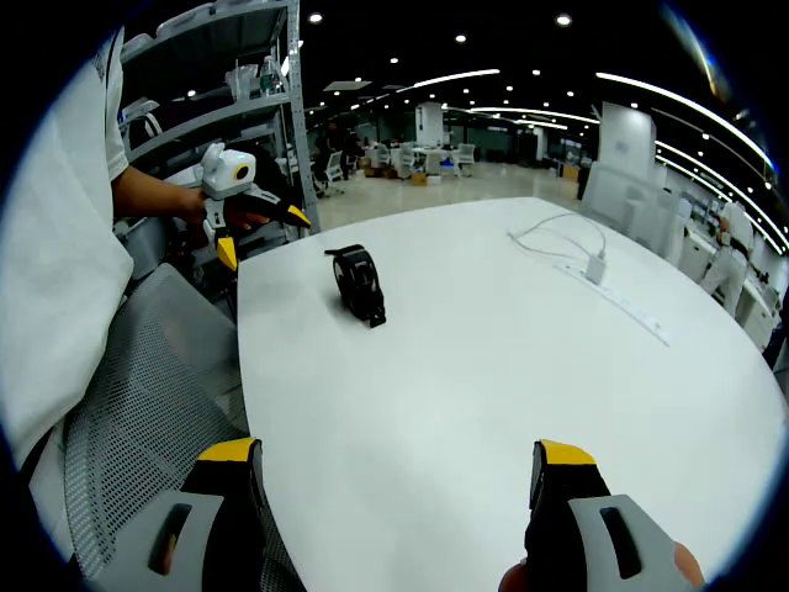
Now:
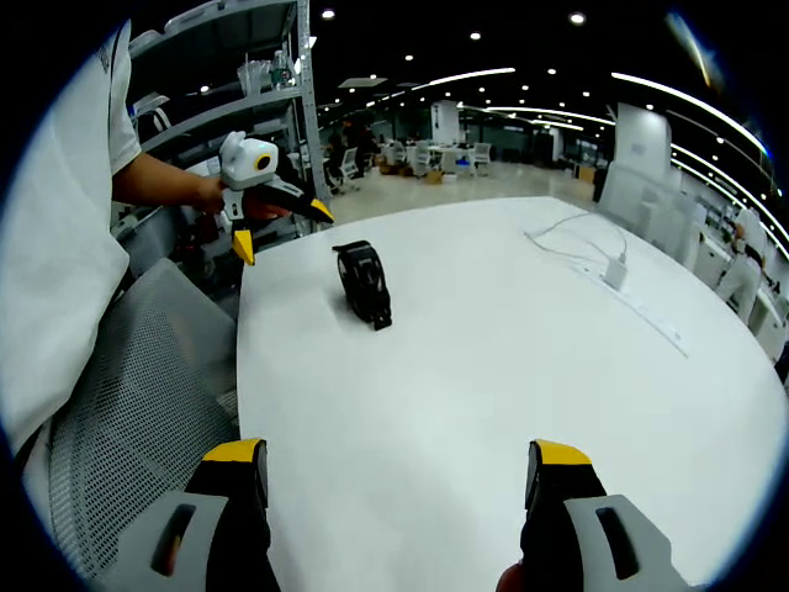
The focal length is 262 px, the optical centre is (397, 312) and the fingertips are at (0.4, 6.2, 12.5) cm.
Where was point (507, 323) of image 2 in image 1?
[493, 319]
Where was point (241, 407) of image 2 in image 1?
[246, 406]
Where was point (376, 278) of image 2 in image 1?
[371, 279]
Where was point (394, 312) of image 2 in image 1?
[387, 312]
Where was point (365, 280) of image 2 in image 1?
[361, 281]
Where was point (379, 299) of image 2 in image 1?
[373, 298]
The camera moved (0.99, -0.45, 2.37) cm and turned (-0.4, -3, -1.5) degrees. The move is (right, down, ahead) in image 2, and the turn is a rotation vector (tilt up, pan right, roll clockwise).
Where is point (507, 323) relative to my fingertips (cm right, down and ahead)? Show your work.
Match in image 1: (493, 319)
Lens distortion: small
Without the rotation = (493, 319) rotated by (0.4, 3, 1.5) degrees = (509, 320)
Parallax in y = 320 - 323 = -3 px, too small to triangulate
Estimated depth ≈ 30.4 cm
Right of the camera ≈ 13.6 cm
Down from the camera ≈ 1.4 cm
From the fingertips = (right, down, depth) - fingertips = (13.6, 1.4, 30.4) - (0.4, 6.2, 12.5) = (13.2, -4.8, 17.9) cm
Would the fingertips close on that exact spot? no
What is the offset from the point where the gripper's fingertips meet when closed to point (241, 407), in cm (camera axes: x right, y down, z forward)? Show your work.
Match in image 1: (246, 406)
Lens distortion: too large to triangulate
Estimated depth ≈ 22.5 cm
Right of the camera ≈ -16.3 cm
Down from the camera ≈ 9.9 cm
From the fingertips = (right, down, depth) - fingertips = (-16.3, 9.9, 22.5) - (0.4, 6.2, 12.5) = (-16.7, 3.7, 10.0) cm
Would the fingertips close on that exact spot? no
